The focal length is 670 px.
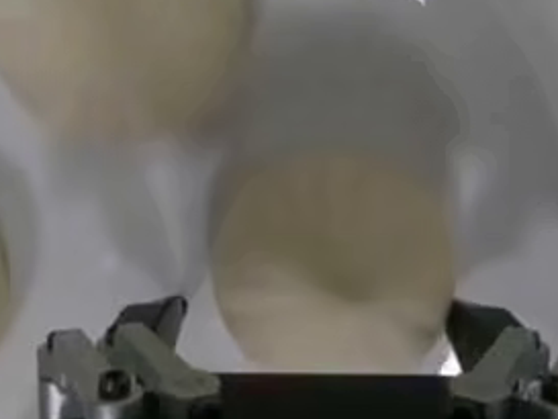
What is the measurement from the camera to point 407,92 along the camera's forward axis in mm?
221

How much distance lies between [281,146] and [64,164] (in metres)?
0.078

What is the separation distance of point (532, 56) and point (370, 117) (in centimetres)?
6.0

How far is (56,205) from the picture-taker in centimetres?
24.8

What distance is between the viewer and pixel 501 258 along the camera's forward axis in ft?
0.766

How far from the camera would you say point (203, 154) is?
0.245 m

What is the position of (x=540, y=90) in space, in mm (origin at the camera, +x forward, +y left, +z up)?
(229, -91, 41)

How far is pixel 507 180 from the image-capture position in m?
0.230

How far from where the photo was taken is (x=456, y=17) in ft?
0.715

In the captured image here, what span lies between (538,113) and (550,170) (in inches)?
0.81

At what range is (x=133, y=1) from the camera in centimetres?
19.3

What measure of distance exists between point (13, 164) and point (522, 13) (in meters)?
0.185

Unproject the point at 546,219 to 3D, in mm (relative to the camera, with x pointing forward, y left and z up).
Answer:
(235, -94, -3)

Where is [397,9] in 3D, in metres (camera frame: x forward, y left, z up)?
(0.215, -0.039, 0.066)

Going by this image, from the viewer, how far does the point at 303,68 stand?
0.241m

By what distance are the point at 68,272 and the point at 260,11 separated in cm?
11.9

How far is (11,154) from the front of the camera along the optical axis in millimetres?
229

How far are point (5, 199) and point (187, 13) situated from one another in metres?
0.101
